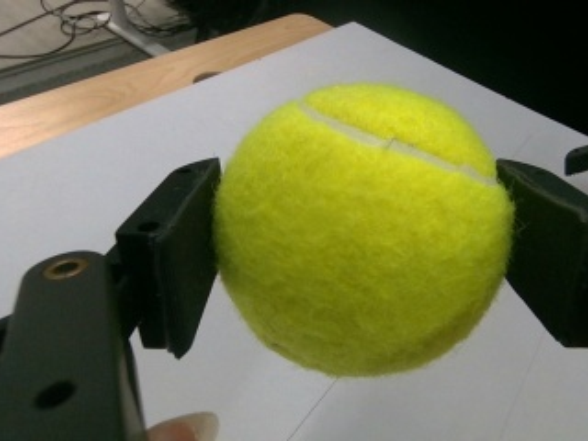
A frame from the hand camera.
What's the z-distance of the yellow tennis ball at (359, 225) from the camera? approx. 7.4 cm
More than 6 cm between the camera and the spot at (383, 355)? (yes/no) yes
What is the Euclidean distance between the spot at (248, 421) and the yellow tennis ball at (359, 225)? approx. 18.1 cm
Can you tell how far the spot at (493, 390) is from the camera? approx. 23.6 cm
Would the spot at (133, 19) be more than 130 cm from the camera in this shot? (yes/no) yes
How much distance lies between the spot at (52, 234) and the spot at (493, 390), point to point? approx. 30.8 cm
